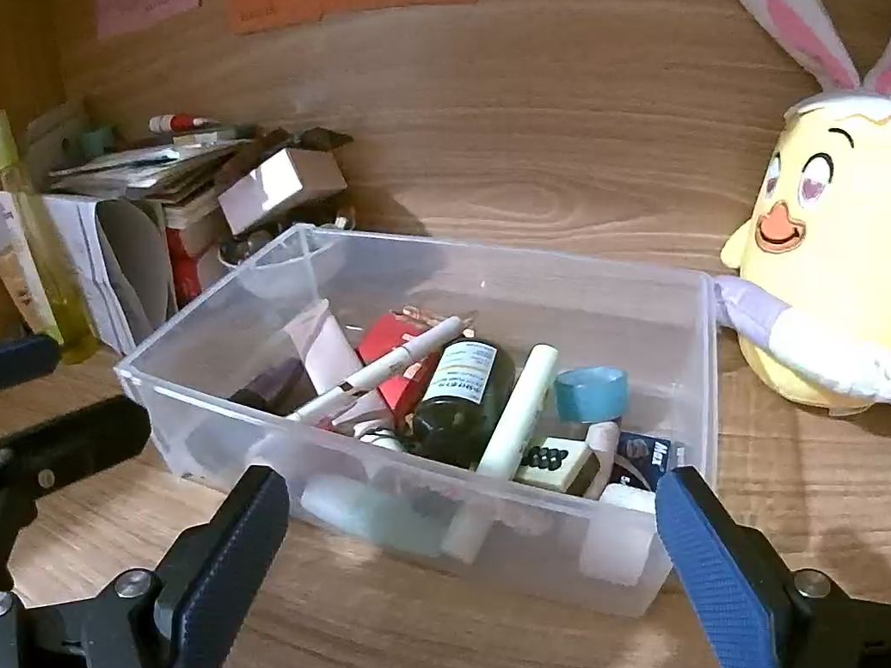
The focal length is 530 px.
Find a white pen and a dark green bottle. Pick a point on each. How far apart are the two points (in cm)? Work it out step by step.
White pen: pixel (337, 400), depth ≈ 24.7 cm
Dark green bottle: pixel (457, 415), depth ≈ 23.4 cm
Gap in the image plane ≈ 5.7 cm
Depth gap = 24.7 - 23.4 = 1.3 cm
Straight-line distance = √(gap in the image plane² + depth gap²) = √(5.7² + 1.3²) = 5.8 cm
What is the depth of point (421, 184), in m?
0.396
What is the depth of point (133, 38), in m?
0.371
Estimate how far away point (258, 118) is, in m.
0.396
